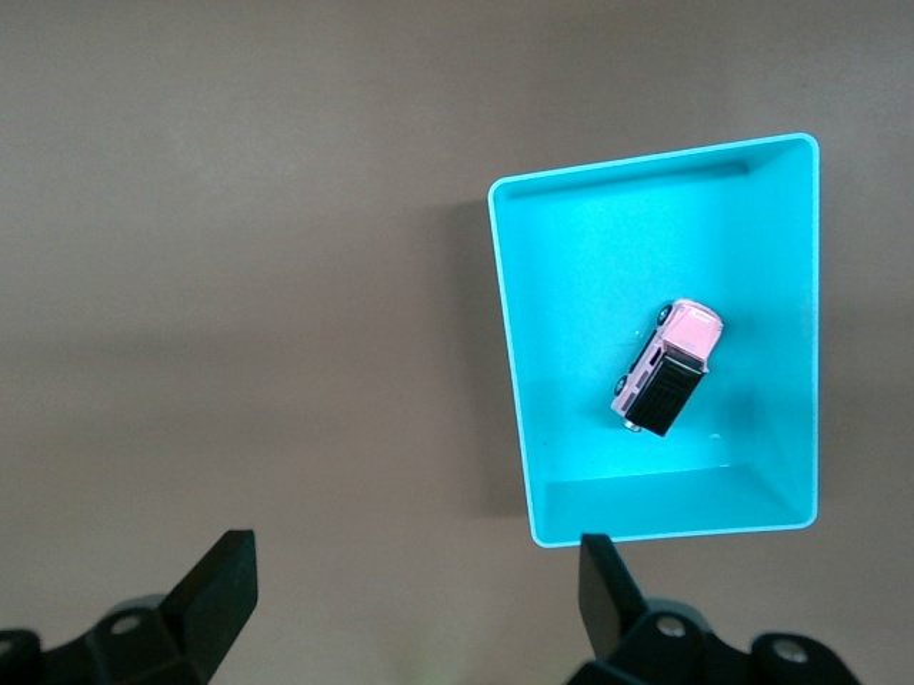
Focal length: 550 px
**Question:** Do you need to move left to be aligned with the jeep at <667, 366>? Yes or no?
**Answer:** no

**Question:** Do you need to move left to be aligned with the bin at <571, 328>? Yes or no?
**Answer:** no

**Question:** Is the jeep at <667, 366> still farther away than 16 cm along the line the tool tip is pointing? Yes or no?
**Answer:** yes

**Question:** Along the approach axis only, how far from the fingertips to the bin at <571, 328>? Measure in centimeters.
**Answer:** approx. 38.7 cm

